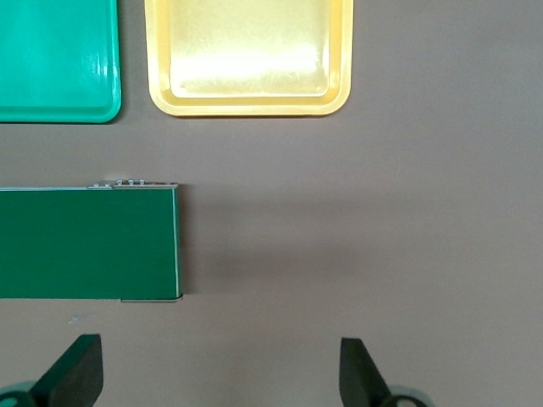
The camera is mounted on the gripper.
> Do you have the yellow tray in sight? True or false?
true
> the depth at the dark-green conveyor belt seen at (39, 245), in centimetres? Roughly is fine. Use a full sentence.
Relative to the camera, the dark-green conveyor belt seen at (39, 245) sits at a depth of 52 cm.
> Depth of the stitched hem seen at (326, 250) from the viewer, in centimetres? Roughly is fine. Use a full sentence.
This photo doesn't show any stitched hem.
